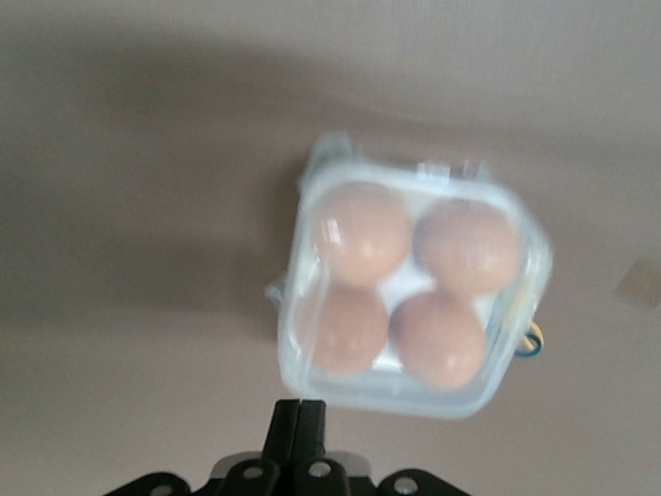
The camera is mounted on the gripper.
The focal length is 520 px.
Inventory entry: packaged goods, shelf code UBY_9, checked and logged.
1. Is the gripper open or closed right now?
The gripper looks closed, with its fingertips together.
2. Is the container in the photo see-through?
Yes, it's clear plastic.
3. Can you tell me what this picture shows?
A clear plastic carton holding brown eggs sits on a plain greyish-brown surface, with a black gripper at the bottom edge of the view.
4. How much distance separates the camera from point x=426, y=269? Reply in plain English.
Along the camera's viewing axis, point x=426, y=269 is 0.222 meters out.
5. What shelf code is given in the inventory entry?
The shelf code is UBY_9.
